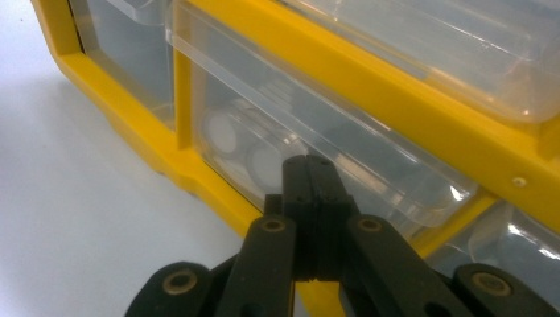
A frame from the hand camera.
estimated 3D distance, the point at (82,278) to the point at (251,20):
134 mm
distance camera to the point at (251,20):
87 mm
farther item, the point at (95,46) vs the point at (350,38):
The point at (95,46)
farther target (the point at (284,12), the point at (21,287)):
The point at (21,287)
